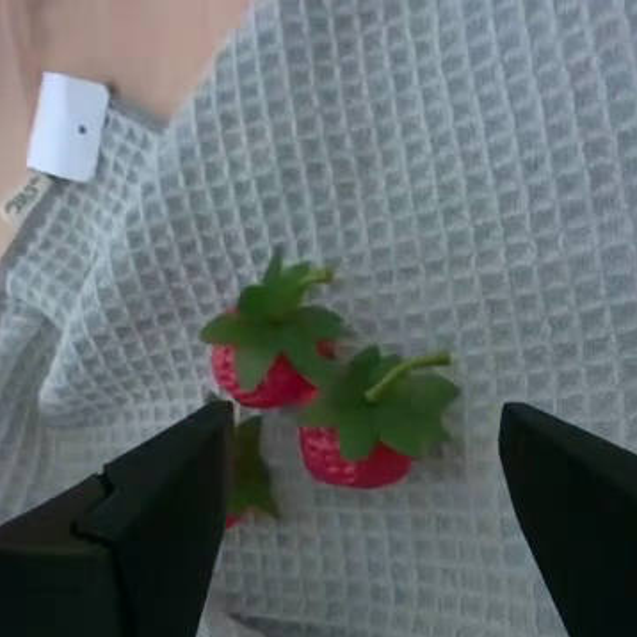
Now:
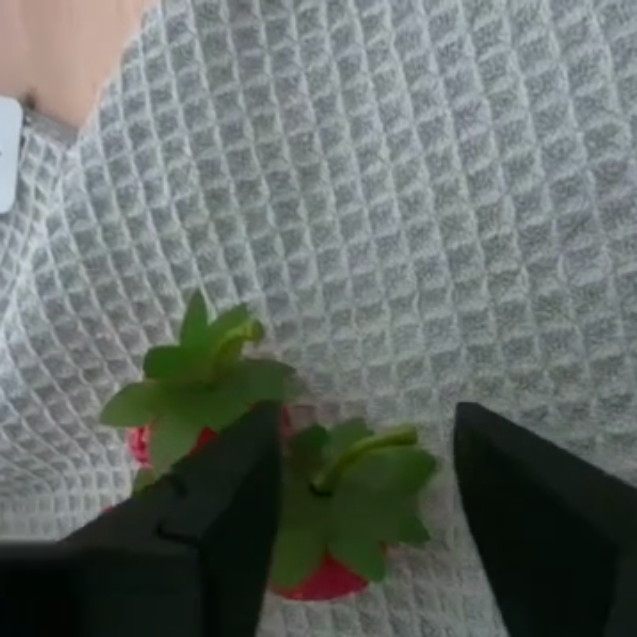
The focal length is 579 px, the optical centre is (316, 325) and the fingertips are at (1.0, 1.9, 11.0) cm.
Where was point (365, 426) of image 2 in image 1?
[402, 359]
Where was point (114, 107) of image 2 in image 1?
[208, 97]
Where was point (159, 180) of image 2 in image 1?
[242, 159]
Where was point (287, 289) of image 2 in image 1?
[340, 252]
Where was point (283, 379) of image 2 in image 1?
[332, 326]
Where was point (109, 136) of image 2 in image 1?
[202, 120]
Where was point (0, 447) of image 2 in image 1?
[75, 379]
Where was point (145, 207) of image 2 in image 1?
[228, 179]
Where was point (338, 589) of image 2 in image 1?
[378, 481]
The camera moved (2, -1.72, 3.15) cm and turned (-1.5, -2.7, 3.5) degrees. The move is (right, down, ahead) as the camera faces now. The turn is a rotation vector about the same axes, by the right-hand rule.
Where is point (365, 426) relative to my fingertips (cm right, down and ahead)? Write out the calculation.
In image 1: (402, 359)
Lens distortion: small
With the camera's turn undone = (402, 359) rotated by (1.5, 2.7, -3.5) degrees = (431, 338)
Shift in y = 338 - 426 = -88 px
Pixels from centre = 338 - 325 = 13 px
Depth = (focal length * move down - pixels from centre * move ahead) / shift = (579 * (-1.72) - 13 * 3.15) / (-88) = (-995.88 - 40.95) / (-88) = -1036.83 / (-88) = 11.8 cm
Right of the camera = (x - centre x) * depth / focal length = (365 - 316) * 11.8 / 579 = 1.0 cm
Down from the camera = (y - centre y) * depth / focal length = (426 - 325) * 11.8 / 579 = 2.1 cm
From the fingertips = (right, down, depth) - fingertips = (1.0, 2.1, 11.8) - (1.0, 1.9, 11.0) = (0.0, 0.2, 0.8) cm
Between the fingers? maybe
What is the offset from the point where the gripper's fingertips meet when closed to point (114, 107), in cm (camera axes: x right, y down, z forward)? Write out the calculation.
In image 1: (208, 97)
Lens distortion: small
With the camera's turn undone = (208, 97) rotated by (1.5, 2.7, -3.5) degrees = (221, 88)
Shift in x = 221 - 114 = 107 px
Pixels from centre = 221 - 316 = -95 px
Depth = (focal length * move right - pixels from centre * move ahead) / shift = (579 * 2 - (-95) * 3.15) / 107 = (1158 - (-299.25)) / 107 = 1457.25 / 107 = 13.6 cm
Right of the camera = (x - centre x) * depth / focal length = (114 - 316) * 13.6 / 579 = -4.7 cm
Down from the camera = (y - centre y) * depth / focal length = (107 - 325) * 13.6 / 579 = -5.1 cm
From the fingertips = (right, down, depth) - fingertips = (-4.7, -5.1, 13.6) - (1.0, 1.9, 11.0) = (-5.7, -7.0, 2.6) cm
Between the fingers? no
